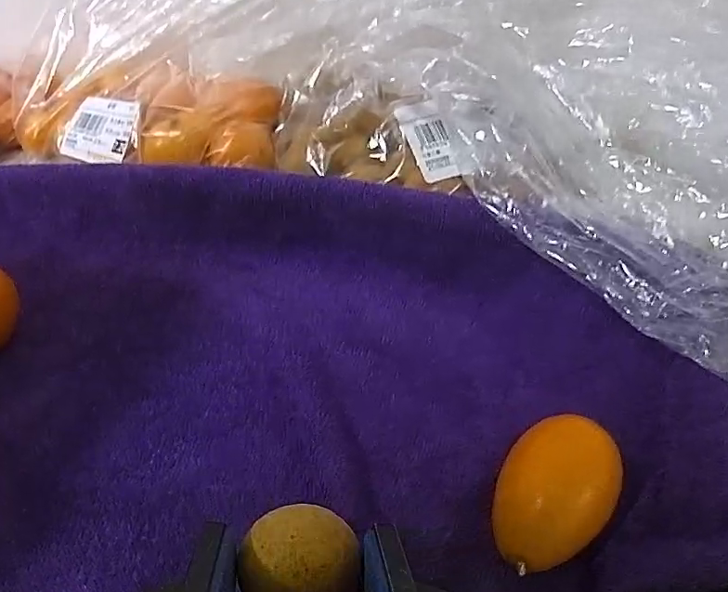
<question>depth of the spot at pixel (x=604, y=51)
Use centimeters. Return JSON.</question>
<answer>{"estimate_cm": 19.9}</answer>
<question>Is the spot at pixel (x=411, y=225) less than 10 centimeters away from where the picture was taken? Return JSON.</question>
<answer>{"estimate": false}</answer>
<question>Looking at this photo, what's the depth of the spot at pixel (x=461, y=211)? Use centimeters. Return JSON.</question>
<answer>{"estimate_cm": 19.3}</answer>
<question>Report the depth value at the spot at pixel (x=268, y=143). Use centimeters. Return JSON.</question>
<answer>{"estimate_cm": 26.6}</answer>
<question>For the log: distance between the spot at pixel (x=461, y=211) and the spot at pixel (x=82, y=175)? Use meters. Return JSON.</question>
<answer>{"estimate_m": 0.152}</answer>
